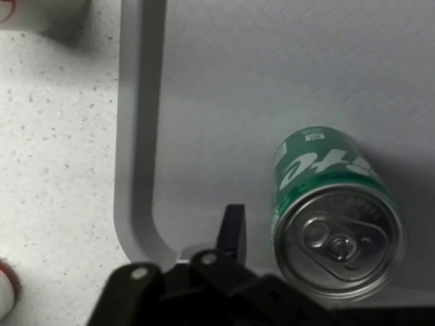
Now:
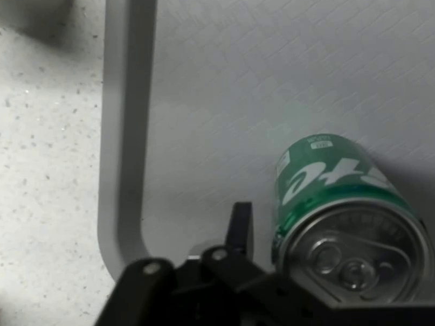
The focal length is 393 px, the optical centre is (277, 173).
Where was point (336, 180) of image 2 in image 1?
[325, 168]
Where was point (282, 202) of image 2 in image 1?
[279, 188]
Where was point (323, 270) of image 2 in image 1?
[314, 244]
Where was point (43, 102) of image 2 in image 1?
[63, 98]
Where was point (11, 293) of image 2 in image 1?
[34, 271]
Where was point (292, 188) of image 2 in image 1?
[288, 175]
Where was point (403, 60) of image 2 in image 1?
[389, 60]
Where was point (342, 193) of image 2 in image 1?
[330, 179]
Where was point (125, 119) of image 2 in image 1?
[138, 113]
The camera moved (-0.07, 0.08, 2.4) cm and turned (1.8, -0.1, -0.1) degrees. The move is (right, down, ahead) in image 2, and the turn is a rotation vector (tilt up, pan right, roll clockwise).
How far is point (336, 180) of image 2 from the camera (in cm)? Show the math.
Match in image 1: (325, 168)
Lens distortion: small
Without the rotation = (325, 168) rotated by (-1.8, 0.1, 0.1) degrees = (326, 180)
Parallax in x = 326 − 336 = -10 px
Pixels from centre = 326 − 277 = 49 px
Depth = (focal length × move right − pixels from centre × move ahead) ÷ parallax = (393 × (-0.07) − 49 × 2.4) ÷ (-10) = (-27.51 − 117.6) ÷ (-10) = -145.11 ÷ (-10) = 14.5 cm
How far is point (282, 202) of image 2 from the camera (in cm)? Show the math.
Match in image 1: (279, 188)
Lens distortion: small
Without the rotation = (279, 188) rotated by (-1.8, 0.1, 0.1) degrees = (280, 200)
Parallax in x = 280 − 282 = -2 px, too small to triangulate
Estimated depth ≈ 15.4 cm
